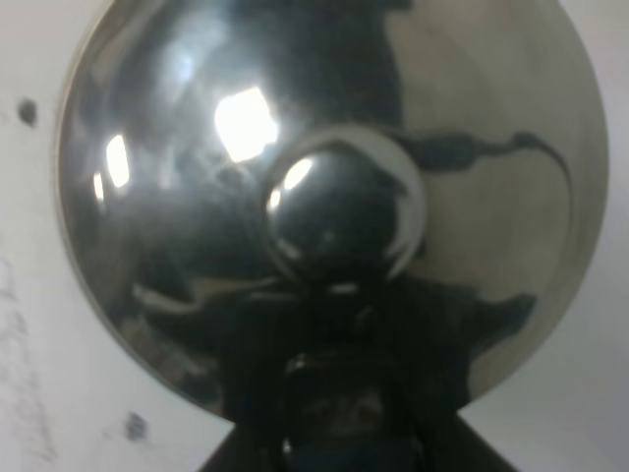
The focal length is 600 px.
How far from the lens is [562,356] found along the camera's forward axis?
0.319 m

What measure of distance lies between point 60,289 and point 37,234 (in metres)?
0.027

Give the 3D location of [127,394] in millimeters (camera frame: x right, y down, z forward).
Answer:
(-88, 73, 280)

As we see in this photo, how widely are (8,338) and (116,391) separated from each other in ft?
0.175

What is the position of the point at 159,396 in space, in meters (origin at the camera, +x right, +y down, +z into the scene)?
(-0.074, 0.075, 0.282)

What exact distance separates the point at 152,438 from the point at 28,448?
0.177ft

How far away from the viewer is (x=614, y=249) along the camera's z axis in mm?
324

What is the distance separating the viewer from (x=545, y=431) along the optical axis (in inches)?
12.44

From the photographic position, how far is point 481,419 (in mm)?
310

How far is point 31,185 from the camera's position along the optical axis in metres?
0.276

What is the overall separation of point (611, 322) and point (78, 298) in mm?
273

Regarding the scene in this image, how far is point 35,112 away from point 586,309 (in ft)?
0.957

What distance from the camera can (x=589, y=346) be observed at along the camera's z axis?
1.056 feet

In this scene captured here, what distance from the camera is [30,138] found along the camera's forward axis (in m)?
0.277

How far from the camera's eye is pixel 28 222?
275 millimetres

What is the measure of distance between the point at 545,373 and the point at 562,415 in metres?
0.024

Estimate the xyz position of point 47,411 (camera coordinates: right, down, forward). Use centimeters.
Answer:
(-12.2, 7.9, 27.4)

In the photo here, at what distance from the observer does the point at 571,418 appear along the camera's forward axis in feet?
1.046
